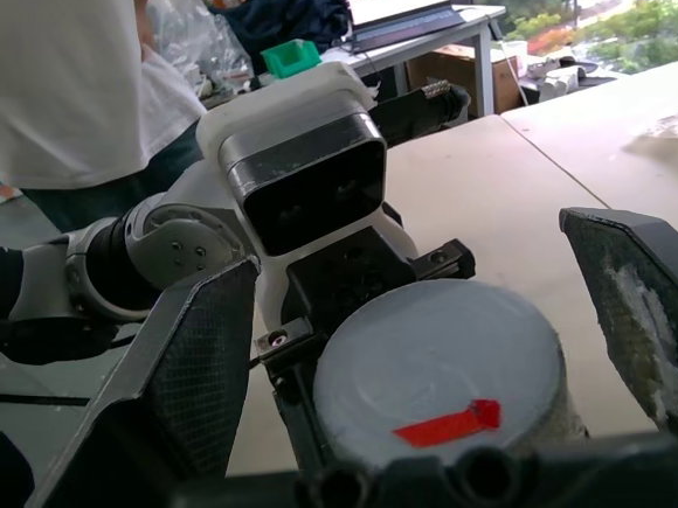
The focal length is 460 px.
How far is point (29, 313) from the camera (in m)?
0.24
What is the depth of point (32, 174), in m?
0.83
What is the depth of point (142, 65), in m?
0.87
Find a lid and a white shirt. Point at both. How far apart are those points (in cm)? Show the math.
Lid: pixel (433, 387), depth ≈ 8.1 cm
White shirt: pixel (81, 63), depth ≈ 80.2 cm
Gap in the image plane ≈ 60.7 cm
Depth gap = 80.2 − 8.1 = 72.1 cm
Straight-line distance = √(gap in the image plane² + depth gap²) = √(60.7² + 72.1²) = 94.2 cm
